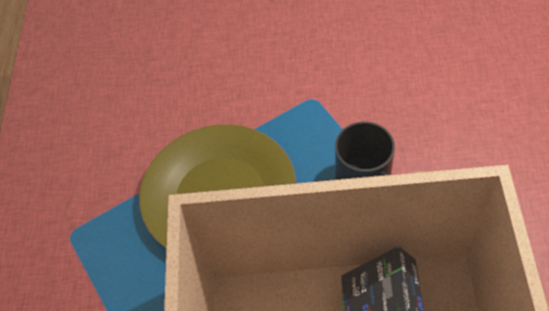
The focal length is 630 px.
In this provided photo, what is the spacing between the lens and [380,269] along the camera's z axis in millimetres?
795

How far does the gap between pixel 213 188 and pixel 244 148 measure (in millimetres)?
81

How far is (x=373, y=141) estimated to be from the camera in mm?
926

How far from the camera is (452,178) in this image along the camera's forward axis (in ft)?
2.269

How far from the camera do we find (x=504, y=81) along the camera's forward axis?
1032 millimetres

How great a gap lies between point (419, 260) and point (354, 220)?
167mm

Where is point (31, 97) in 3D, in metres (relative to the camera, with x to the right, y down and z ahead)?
(-0.403, -0.095, 1.097)

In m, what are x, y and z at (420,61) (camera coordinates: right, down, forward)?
(0.248, -0.159, 1.070)

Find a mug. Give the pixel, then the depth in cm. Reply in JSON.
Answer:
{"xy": [364, 152], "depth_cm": 95.7}

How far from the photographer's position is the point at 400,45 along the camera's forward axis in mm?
1092

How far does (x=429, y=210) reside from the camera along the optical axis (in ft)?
2.458

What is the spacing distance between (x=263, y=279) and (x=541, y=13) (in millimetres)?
686

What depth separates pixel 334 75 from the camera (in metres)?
1.069

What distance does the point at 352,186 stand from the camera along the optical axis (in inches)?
27.47
